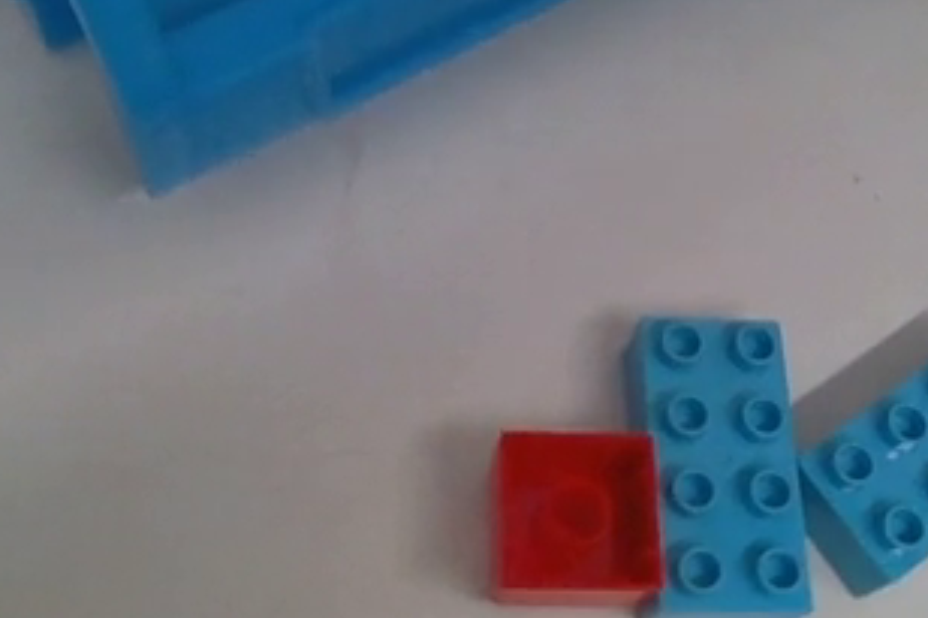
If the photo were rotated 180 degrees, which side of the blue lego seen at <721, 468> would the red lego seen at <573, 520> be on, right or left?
Right.
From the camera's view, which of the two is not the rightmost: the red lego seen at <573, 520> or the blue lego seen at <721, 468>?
The red lego.
